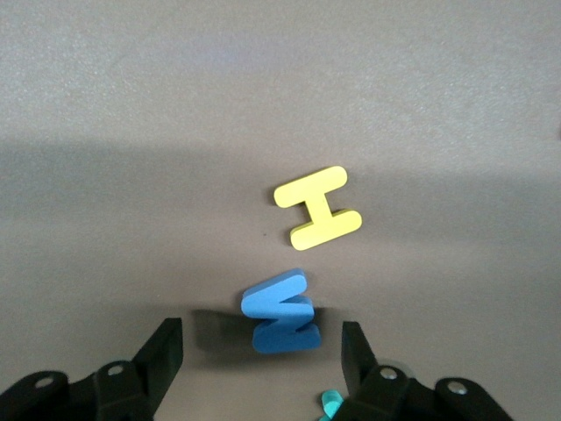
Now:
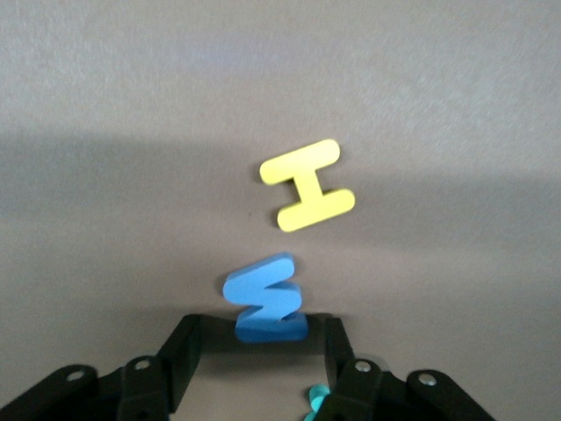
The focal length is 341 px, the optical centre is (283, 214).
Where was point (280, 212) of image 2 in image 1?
[293, 233]
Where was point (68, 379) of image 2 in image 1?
on the gripper
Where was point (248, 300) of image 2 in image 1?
[264, 314]
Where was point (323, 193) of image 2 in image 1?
[332, 213]
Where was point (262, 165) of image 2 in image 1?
[276, 190]
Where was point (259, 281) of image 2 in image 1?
[275, 297]
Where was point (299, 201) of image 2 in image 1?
[310, 221]
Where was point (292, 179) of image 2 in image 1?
[303, 202]
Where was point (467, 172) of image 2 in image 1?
[464, 190]
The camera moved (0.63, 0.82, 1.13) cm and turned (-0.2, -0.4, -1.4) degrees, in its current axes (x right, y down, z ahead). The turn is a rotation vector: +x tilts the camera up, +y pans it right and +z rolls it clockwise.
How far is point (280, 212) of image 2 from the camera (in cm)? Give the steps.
In image 1: (293, 233)
Lens distortion: small
Corrected for the turn = (293, 233) rotated by (0.2, 0.4, 1.4) degrees = (295, 232)
Parallax in y = 232 - 212 = 20 px
Pixels from centre = 232 - 214 = 18 px
Depth = (focal length · move down - pixels from centre · move ahead) / parallax = (341 · 0.82 - 18 · 1.13) / 20 = (279.62 - 20.34) / 20 = 259.28 / 20 = 13.0 cm
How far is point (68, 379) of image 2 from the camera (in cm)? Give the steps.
In image 1: it moves with the camera, so can't triangulate
Depth by eye ≈ 10.2 cm
